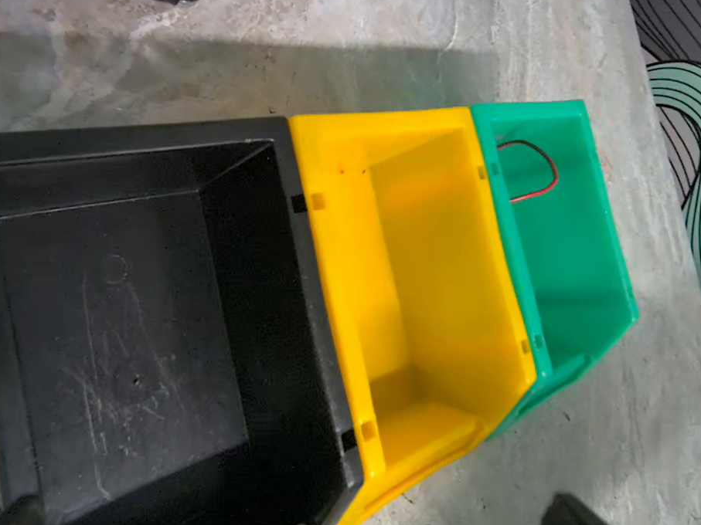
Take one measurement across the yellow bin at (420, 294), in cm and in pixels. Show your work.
Actual size ≈ 18.1 cm
Edges: (400, 112), (433, 472)
Apparent size = √((433 − 400)² + (472 − 112)²) = 362 px
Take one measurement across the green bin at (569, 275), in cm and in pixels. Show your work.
Actual size ≈ 18.1 cm
Edges: (546, 102), (567, 384)
Apparent size = √((567 − 546)² + (384 − 102)²) = 283 px
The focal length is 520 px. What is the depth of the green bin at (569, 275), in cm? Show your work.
Distance from the camera = focal length × actual size / apparent size = 520 × 18.1 / 283 = 33.3 cm
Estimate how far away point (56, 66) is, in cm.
24.4
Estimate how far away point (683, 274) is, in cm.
56.7
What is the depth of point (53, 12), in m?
0.247
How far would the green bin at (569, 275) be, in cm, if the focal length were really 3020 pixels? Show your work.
Distance from the camera = focal length × actual size / apparent size = 3020 × 18.1 / 283 = 193.2 cm
